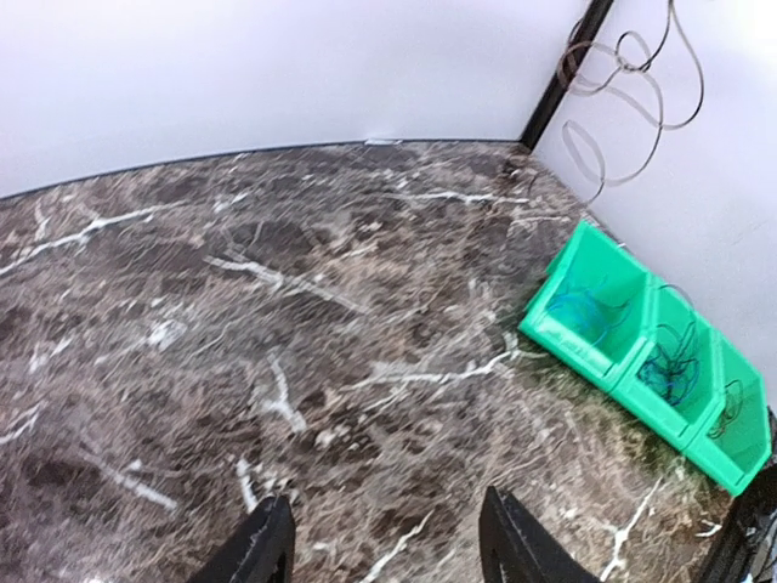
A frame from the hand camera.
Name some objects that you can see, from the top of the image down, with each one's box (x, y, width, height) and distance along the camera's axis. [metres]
green plastic bin: [520, 221, 132, 171]; 0.429 m
green plastic bin: [611, 278, 114, 174]; 0.350 m

